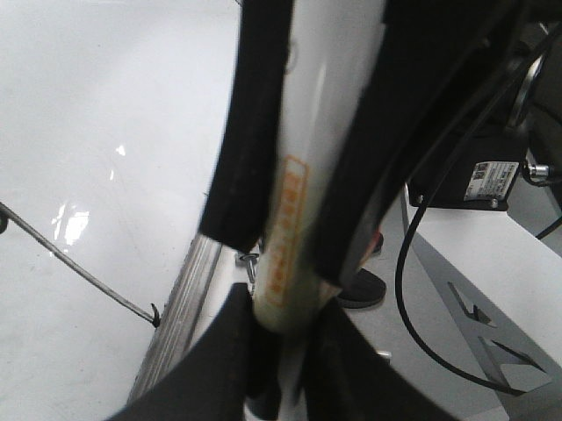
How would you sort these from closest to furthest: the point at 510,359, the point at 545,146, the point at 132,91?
the point at 132,91
the point at 545,146
the point at 510,359

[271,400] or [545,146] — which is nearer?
[271,400]

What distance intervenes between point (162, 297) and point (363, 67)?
203mm

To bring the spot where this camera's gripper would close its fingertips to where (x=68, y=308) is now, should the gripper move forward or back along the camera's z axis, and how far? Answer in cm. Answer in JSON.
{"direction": "forward", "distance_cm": 8.8}

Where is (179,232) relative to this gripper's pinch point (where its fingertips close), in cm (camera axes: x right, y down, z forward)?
(-6.5, -0.8, 16.0)

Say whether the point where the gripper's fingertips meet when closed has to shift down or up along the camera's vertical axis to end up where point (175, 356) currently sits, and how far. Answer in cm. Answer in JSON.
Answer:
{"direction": "down", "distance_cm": 5.2}

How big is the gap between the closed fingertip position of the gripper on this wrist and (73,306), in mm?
135

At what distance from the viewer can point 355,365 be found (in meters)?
0.077

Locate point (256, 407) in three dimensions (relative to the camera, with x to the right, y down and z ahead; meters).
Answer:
(-0.006, 0.051, 0.103)

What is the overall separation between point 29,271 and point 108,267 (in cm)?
3.8

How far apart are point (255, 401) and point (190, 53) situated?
0.324 meters

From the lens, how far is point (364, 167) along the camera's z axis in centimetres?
8.1

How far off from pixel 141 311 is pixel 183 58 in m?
0.217

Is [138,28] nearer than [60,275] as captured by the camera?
No

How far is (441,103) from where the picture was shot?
3.49 inches

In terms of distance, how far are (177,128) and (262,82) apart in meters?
0.250

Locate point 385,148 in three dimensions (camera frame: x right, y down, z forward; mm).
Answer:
(19, -8, 80)

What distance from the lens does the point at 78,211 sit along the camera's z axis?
0.757 feet

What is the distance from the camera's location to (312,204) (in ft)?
0.279

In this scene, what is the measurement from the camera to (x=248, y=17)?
85 mm

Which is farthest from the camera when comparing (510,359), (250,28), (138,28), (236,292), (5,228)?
(510,359)

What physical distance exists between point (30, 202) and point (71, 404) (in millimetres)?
96

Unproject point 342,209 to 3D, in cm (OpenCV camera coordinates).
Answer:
(1.2, 0.3, 8.3)

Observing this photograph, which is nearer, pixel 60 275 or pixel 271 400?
pixel 271 400

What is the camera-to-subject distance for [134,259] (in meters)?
0.243

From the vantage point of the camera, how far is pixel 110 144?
0.873 feet

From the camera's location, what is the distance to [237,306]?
3.80 inches
